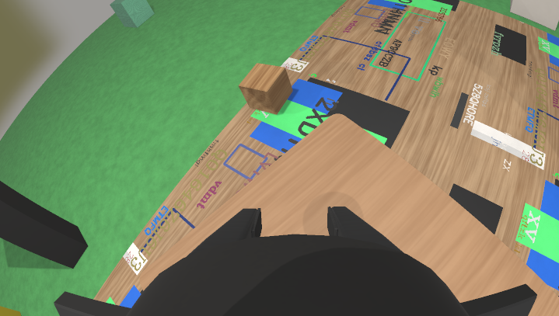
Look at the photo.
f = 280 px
the spot at (466, 156) z distance from camera = 27.1 cm
farthest of the spot at (255, 60) and the cube at (266, 88) = the spot at (255, 60)
depth to the spot at (553, 206) = 20.5 cm
the spot at (473, 153) camera range = 26.9 cm
